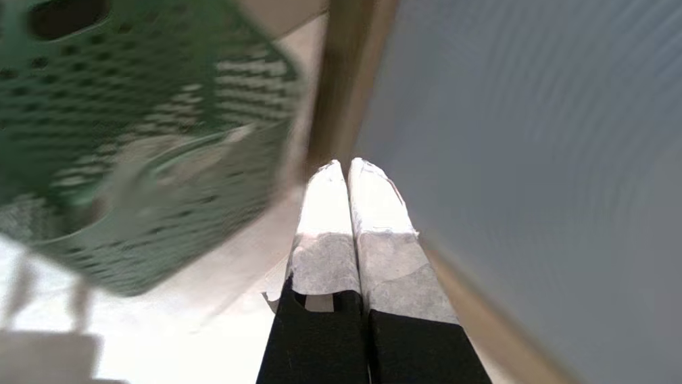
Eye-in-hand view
Determine the distance from the basket @ 105,136 to the spot @ 551,117. Give it in metres. 0.624 meters.
Which object lies further away from the lens, the spot @ 551,117 or the point at 639,80? The spot @ 551,117.
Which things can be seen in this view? Gripper fingers, green basket, pale floor, grayish-blue panel with brown edging
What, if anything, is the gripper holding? The gripper is holding nothing; its fingers are closed together.
Let me know whether the point at 628,84 is farther from the camera than 0.8 meters. No.
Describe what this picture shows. A closed gripper with white-wrapped fingertips points over a pale floor, with a blurry green perforated basket on the left and a grayish-blue panel with a brown edge on the right.
